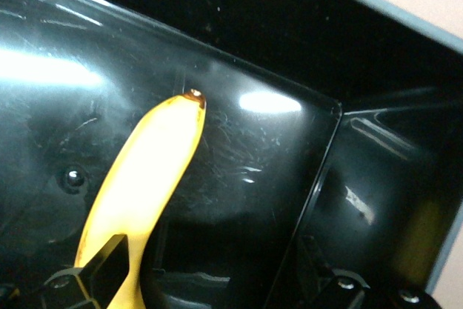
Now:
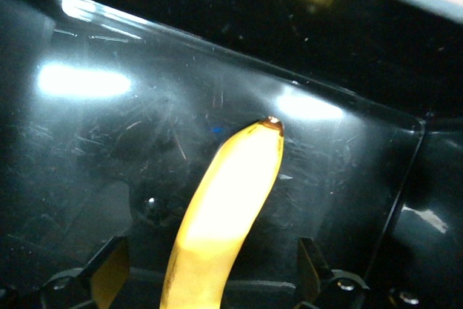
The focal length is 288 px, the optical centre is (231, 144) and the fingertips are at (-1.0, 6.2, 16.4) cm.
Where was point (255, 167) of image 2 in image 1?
[173, 137]
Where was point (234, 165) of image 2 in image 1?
[151, 134]
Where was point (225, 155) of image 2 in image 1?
[144, 125]
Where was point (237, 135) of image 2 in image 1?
[158, 105]
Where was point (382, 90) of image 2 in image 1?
[303, 71]
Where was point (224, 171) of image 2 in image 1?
[141, 140]
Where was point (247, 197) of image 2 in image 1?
[164, 166]
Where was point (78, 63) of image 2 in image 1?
out of view
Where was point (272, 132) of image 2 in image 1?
[192, 103]
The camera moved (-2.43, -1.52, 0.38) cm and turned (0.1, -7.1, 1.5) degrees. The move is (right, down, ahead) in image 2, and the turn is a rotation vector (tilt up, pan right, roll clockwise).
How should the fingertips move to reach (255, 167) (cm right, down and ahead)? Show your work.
Match in image 1: (173, 137)
Lens distortion: small
With the camera's turn undone = (173, 137) rotated by (-0.1, 7.1, -1.5) degrees = (209, 139)
Shift in x = 209 − 255 = -46 px
Pixels from centre = 209 − 231 = -22 px
Depth = (focal length × move right − pixels from centre × move ahead) / shift = (288 × (-2.43) − (-22) × 0.38) / (-46) = (-699.84 − (-8.36)) / (-46) = -691.48 / (-46) = 15.0 cm
Right of the camera = (x − centre x) × depth / focal length = (255 − 231) × 15.0 / 288 = 1.2 cm
Down from the camera = (y − centre y) × depth / focal length = (167 − 144) × 15.0 / 288 = 1.2 cm
From the fingertips = (right, down, depth) − fingertips = (1.2, 1.2, 15.0) − (-1.0, 6.2, 16.4) = (2.2, -5.0, -1.4) cm
Would the fingertips close on that exact spot? no
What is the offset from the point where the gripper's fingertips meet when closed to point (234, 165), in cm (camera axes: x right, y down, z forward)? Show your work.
Match in image 1: (151, 134)
Lens distortion: small
With the camera's turn undone = (151, 134) rotated by (-0.1, 7.1, -1.5) degrees = (188, 136)
Shift in x = 188 − 234 = -46 px
Pixels from centre = 188 − 231 = -43 px
Depth = (focal length × move right − pixels from centre × move ahead) / shift = (288 × (-2.43) − (-43) × 0.38) / (-46) = (-699.84 − (-16.34)) / (-46) = -683.5 / (-46) = 14.9 cm
Right of the camera = (x − centre x) × depth / focal length = (234 − 231) × 14.9 / 288 = 0.2 cm
Down from the camera = (y − centre y) × depth / focal length = (165 − 144) × 14.9 / 288 = 1.1 cm
From the fingertips = (right, down, depth) − fingertips = (0.2, 1.1, 14.9) − (-1.0, 6.2, 16.4) = (1.2, -5.1, -1.5) cm
Would the fingertips close on that exact spot? no
